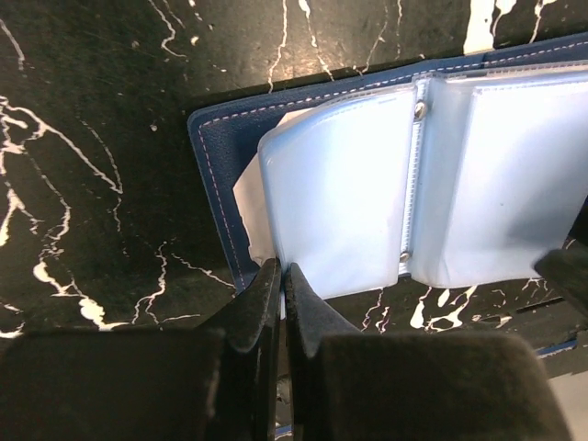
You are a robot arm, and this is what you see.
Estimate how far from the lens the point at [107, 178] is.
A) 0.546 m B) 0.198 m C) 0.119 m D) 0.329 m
C) 0.119 m
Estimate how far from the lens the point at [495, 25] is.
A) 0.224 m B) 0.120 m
B) 0.120 m
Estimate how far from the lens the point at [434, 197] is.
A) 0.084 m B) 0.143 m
B) 0.143 m
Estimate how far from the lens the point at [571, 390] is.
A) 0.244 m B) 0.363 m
B) 0.363 m
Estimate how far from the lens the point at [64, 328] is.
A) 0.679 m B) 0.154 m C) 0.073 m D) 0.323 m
B) 0.154 m
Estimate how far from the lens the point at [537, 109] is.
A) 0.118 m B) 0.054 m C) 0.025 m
A) 0.118 m
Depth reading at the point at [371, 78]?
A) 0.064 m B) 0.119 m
B) 0.119 m
